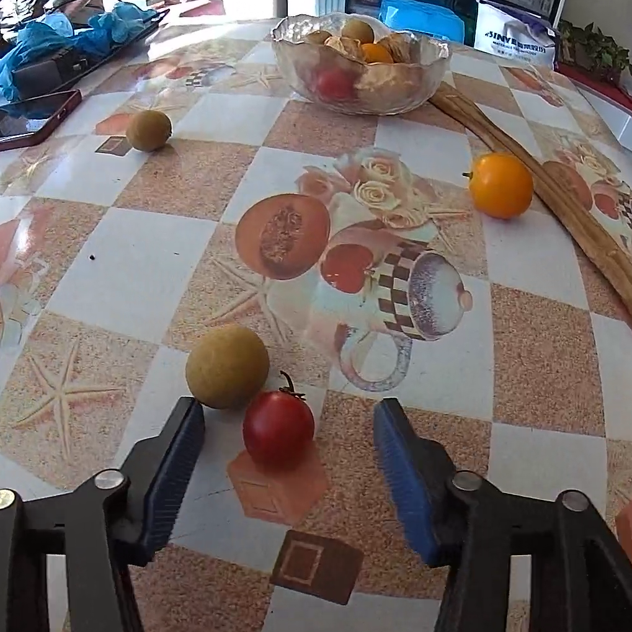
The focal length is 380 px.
Question: If the image is read out row by row starting from the top, is the red fruit at (344, 268) reached after the tomato at (278, 422)?
Answer: no

Question: Is it false that the red fruit at (344, 268) is closer to the camera than the tomato at (278, 422)?
Answer: yes

